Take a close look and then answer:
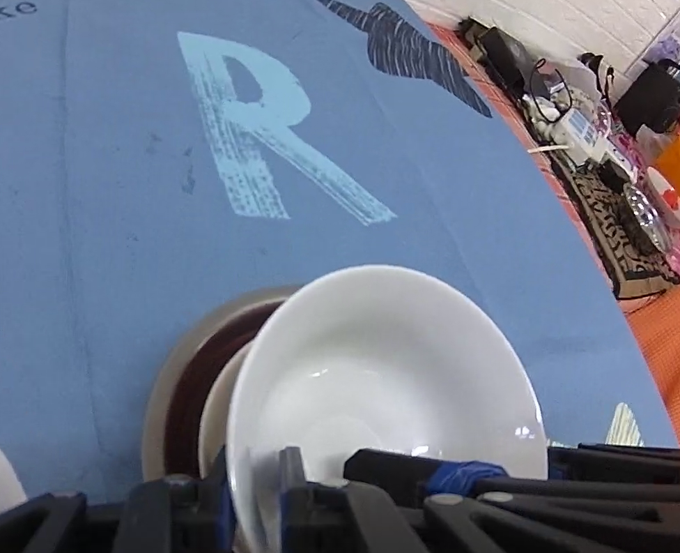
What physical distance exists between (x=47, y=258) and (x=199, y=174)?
10.5 cm

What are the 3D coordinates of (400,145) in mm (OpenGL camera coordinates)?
(50, 106, -410)

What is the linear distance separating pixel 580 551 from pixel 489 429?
110 mm

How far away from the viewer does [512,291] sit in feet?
1.205

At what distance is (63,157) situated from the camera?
25.4cm

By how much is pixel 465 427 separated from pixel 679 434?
73.4 centimetres

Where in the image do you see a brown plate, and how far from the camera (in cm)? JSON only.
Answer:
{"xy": [187, 385], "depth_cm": 17.0}

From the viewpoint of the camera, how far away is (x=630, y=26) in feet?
3.437

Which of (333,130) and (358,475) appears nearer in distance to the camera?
(358,475)

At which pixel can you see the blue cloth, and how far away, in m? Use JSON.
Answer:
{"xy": [61, 148], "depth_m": 0.257}

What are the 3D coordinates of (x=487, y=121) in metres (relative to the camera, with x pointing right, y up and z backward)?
(0.159, 0.167, -0.526)

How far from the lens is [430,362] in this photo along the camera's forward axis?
0.183 meters

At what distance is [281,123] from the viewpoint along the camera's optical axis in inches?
14.02

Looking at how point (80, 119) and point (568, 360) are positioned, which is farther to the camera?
point (568, 360)

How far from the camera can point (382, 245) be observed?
32.7 cm

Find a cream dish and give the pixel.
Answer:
[218, 420]

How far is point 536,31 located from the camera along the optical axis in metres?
1.001

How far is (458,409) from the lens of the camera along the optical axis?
7.20 inches

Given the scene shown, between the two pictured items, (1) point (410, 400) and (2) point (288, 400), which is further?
(1) point (410, 400)

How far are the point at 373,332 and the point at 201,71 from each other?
0.271 metres
